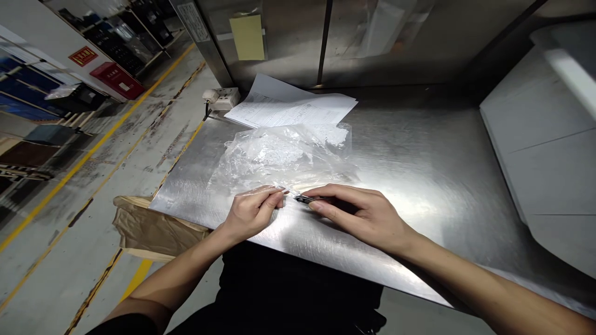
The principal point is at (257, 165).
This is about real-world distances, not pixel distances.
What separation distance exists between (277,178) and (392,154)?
0.235m

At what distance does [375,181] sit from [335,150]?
4.24 inches

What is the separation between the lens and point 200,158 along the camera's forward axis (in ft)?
1.310

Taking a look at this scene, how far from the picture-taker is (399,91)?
346 millimetres

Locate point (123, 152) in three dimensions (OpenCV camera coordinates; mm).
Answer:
(-1739, -217, 1884)

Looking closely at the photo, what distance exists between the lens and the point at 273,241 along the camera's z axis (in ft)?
0.854

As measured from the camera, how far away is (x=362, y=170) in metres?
0.282

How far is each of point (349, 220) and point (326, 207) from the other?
0.030 metres

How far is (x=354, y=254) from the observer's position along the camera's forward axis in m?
0.226

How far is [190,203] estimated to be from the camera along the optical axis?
1.122ft

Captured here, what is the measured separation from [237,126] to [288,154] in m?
0.204

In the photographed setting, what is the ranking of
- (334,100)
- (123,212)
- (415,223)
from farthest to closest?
(123,212) > (334,100) > (415,223)

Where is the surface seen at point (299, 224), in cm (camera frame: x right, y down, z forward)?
(7.9, 14.3, 26.5)

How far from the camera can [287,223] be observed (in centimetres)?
27.0

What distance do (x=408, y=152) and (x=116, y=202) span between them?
933 mm

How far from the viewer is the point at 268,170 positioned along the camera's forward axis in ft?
1.075

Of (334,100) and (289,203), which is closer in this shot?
(289,203)

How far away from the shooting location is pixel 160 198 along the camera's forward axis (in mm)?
370

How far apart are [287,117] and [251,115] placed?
0.109 meters

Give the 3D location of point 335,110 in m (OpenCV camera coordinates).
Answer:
(0.201, -0.181, 0.365)

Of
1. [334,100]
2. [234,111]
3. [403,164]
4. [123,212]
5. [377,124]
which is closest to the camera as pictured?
[403,164]

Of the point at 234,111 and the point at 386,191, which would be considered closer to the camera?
the point at 386,191
